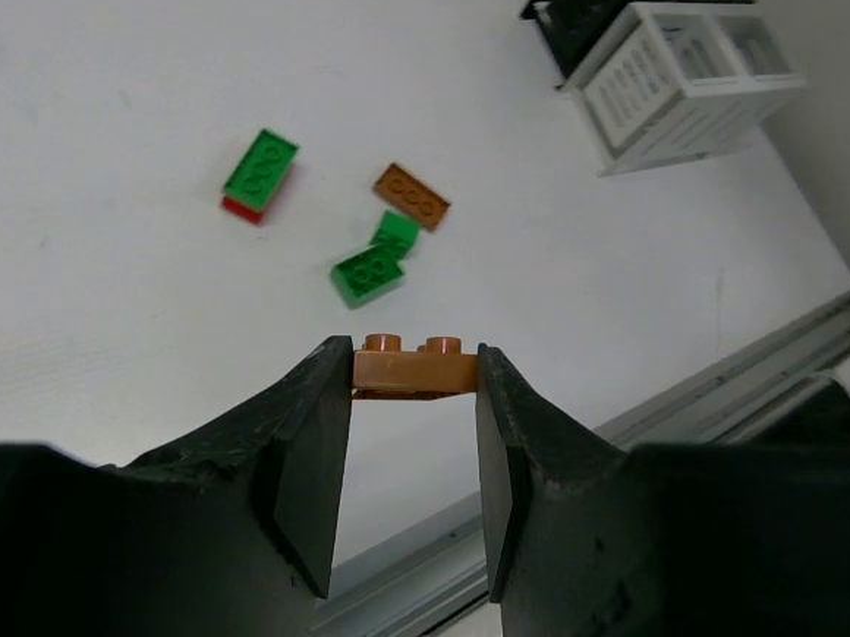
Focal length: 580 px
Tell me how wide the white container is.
205 mm

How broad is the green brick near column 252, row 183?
32 mm

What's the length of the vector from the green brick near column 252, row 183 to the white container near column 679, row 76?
371 mm

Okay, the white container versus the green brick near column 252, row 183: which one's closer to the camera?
the green brick

